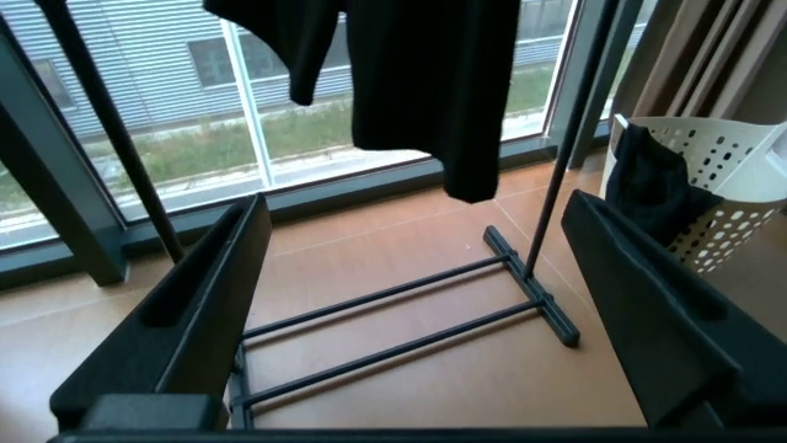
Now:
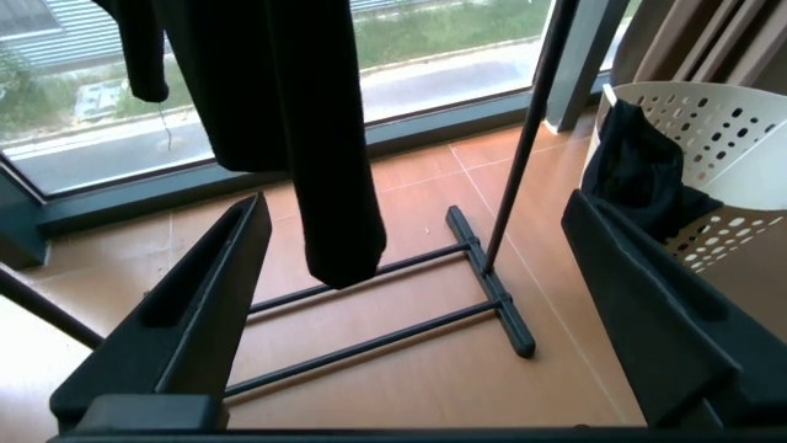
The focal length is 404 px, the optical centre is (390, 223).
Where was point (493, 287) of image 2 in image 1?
[535, 288]
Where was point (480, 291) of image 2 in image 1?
[522, 293]
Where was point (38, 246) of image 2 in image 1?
[122, 265]
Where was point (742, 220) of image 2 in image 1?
[741, 214]
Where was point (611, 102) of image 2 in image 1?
[624, 126]
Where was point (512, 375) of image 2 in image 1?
[561, 362]
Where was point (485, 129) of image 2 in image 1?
[507, 166]
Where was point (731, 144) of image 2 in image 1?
[719, 167]
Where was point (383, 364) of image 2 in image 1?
[445, 356]
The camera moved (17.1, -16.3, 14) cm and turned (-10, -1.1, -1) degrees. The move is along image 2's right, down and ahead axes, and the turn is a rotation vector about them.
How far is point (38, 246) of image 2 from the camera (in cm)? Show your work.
Match in image 1: (122, 265)
Lens distortion: small
With the camera's turn undone = (122, 265) rotated by (10, 1.1, 1) degrees = (133, 190)
Disparity in x = 133 − 38 = 95 px
Pixels from centre = 133 − 390 = -257 px
Depth = (focal length × move right − pixels from centre × move ahead) ÷ disparity = (404 × 17.1 − (-257) × 14) ÷ 95 = (6908.4 − (-3598)) ÷ 95 = 10506.4 ÷ 95 = 110.6 cm
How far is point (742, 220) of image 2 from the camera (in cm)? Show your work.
Match in image 1: (741, 214)
Lens distortion: small
With the camera's turn undone = (741, 214) rotated by (10, 1.1, 1) degrees = (762, 148)
Disparity in y = 148 − 220 = -72 px
Pixels from centre = 148 − 223 = -75 px
Depth = (focal length × move down − pixels from centre × move ahead) ÷ disparity = (404 × (-16.3) − (-75) × 14) ÷ (-72) = (-6585.2 − (-1050)) ÷ (-72) = -5535.2 ÷ (-72) = 76.9 cm
